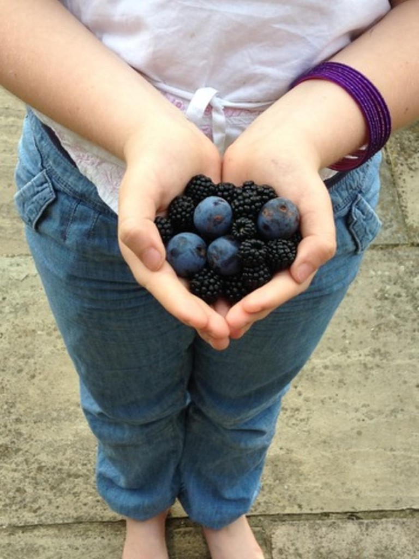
(1) Which of these two is further from the camera: the dark blue fruit at [186, 254], the surface at [161, 387]?
Solution: The surface at [161, 387] is more distant.
(2) Less than 300 millimeters from the camera: is that where the blackberry at [207, 285] is?
Solution: No
(3) Please tell me the depth of the purple bangle at [365, 105] as seen from the camera.
Solution: Its depth is about 788 millimeters.
(4) how far is the blackberry at [207, 285] from the dark blue fruit at [186, 254] in real life
Solution: It comes to 23 millimeters.
(5) Is the white fabric tie at [216, 113] more distant from the camera than 1100 millimeters?
Solution: No
(6) Distance, the white fabric tie at [216, 113] to the surface at [345, 2]?
Solution: The distance is about 108 millimeters.
(7) How far is it from the surface at [90, 207] over to the purple bangle at [365, 105]?
Solution: Best guess: 198 millimeters.
(8) Length of the straight line joining the surface at [339, 178] and the surface at [161, 387]?
Solution: Roughly 244 millimeters.
